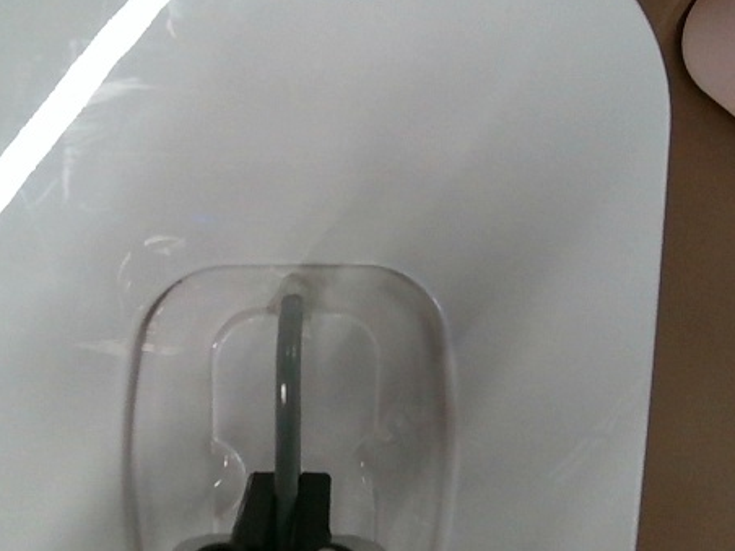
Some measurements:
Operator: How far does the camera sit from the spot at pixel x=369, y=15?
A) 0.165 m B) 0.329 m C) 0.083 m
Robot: A
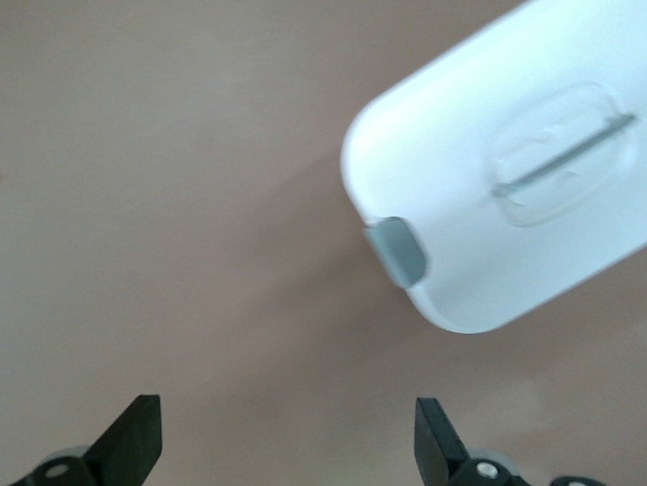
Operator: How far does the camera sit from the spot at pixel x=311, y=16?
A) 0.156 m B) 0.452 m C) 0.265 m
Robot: B
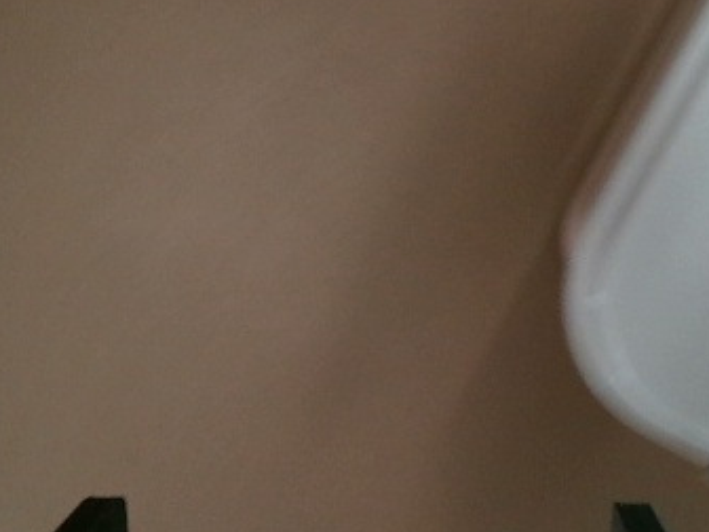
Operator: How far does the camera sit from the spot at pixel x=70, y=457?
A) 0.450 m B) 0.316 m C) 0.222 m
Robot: A
